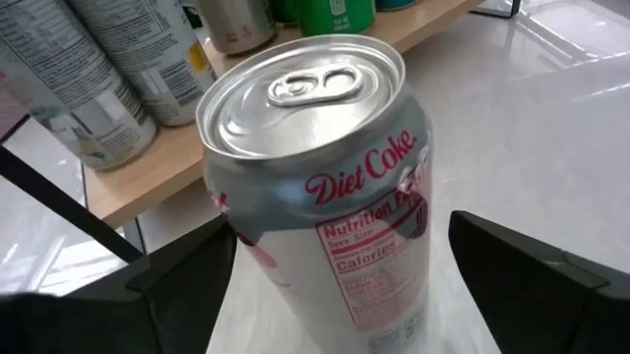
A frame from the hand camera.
For the jaws to reach the silver Diet Coke can at x=325, y=187, they need to travel 8 mm to the left, 26 mm up and 23 mm back.
